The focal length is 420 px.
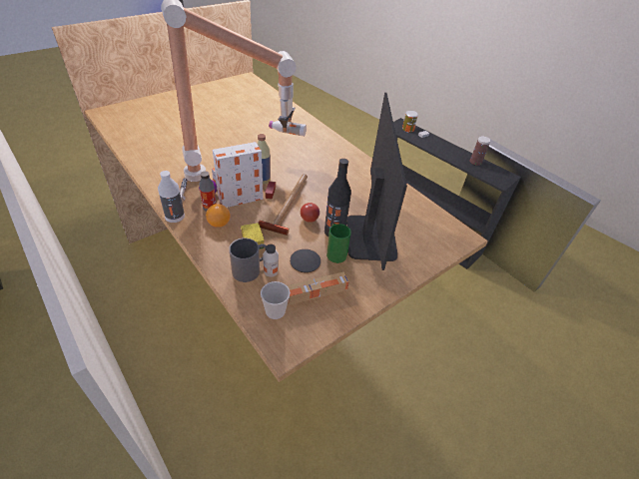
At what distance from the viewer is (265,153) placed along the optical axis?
5.132 feet

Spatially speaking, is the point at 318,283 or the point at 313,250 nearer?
the point at 318,283

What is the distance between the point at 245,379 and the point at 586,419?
1638mm

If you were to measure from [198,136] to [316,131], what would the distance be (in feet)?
1.774

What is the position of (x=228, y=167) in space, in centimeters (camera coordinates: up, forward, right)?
(24.8, 142.8, -31.3)

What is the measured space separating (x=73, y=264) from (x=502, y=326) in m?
2.486

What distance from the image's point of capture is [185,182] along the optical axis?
1.598 metres

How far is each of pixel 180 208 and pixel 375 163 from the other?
2.289ft

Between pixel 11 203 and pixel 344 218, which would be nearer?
pixel 11 203

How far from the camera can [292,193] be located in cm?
159.1

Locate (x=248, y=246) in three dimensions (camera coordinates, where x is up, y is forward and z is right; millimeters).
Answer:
(-24, 1312, -225)

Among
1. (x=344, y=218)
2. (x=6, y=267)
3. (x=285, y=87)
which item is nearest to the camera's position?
(x=344, y=218)

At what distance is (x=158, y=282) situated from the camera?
2.383 meters

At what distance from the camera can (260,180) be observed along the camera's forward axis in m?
1.524

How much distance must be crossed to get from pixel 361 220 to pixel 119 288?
1.548 m

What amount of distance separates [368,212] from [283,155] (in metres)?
0.615

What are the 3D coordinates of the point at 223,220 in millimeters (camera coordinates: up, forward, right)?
(67, 1425, -329)

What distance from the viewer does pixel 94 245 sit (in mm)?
2549

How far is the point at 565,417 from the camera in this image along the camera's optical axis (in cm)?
198.2

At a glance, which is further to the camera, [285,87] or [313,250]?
[285,87]

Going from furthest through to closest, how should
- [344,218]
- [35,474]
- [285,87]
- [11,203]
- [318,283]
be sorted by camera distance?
[35,474] > [285,87] > [344,218] > [318,283] > [11,203]

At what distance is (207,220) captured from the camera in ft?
4.716

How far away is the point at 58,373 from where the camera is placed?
1.964 meters
